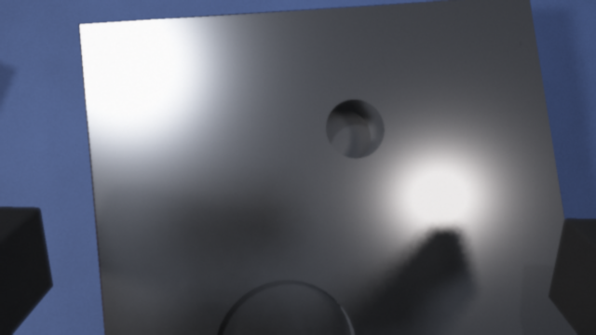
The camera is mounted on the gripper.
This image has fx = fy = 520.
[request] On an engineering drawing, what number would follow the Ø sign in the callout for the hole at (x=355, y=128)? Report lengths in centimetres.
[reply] 1.6
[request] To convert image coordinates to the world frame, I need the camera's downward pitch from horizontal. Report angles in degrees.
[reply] 81
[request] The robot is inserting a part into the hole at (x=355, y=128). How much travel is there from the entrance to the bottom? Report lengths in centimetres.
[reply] 1.4
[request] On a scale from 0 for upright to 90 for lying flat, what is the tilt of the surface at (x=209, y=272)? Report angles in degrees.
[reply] 90
